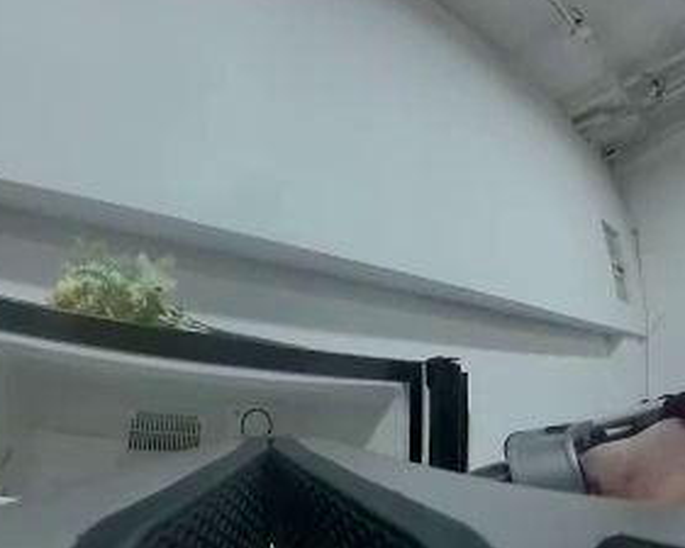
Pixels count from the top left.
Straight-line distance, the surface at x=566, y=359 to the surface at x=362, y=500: 6 ft.
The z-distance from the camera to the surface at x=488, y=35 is 6 ft.
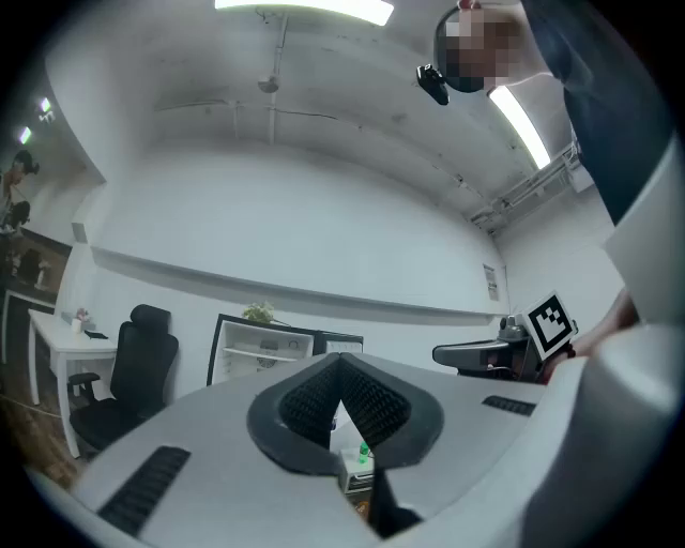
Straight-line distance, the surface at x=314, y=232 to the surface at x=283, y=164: 3 ft.
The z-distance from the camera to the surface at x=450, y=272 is 5 ft.
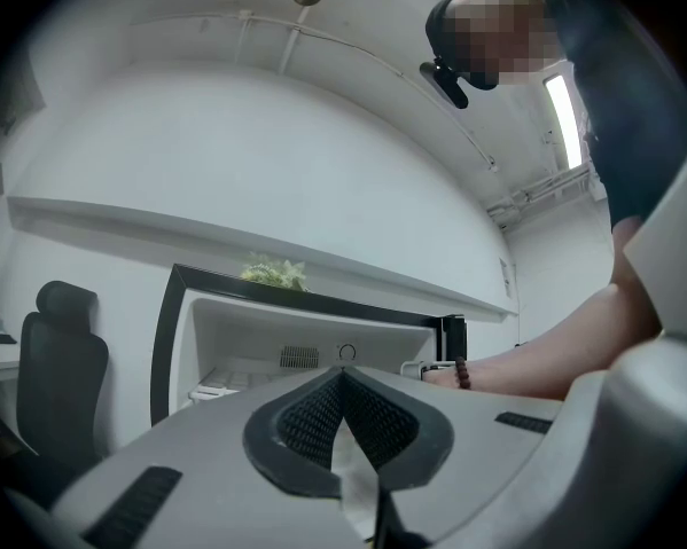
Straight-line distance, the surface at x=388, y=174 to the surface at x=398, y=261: 2 ft.
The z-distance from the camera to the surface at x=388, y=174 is 3 ft.
